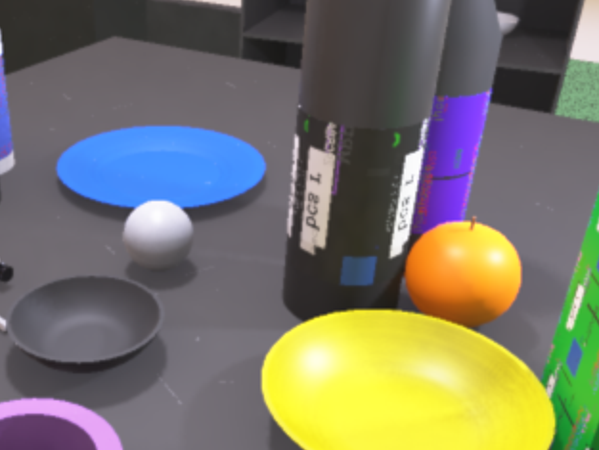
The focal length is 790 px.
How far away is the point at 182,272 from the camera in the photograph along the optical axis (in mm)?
639

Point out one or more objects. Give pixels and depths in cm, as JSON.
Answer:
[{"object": "ball", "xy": [157, 236], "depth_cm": 60.4}, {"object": "plate", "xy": [161, 167], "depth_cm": 81.5}, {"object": "bowl", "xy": [85, 322], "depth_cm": 55.7}]

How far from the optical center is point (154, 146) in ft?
2.817

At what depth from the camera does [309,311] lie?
1.914 ft

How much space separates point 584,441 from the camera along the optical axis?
0.447m

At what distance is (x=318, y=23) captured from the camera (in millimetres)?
502

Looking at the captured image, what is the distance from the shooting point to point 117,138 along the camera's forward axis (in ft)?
2.808

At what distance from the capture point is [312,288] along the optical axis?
57.4 cm

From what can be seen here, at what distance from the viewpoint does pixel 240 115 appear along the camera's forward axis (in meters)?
0.980
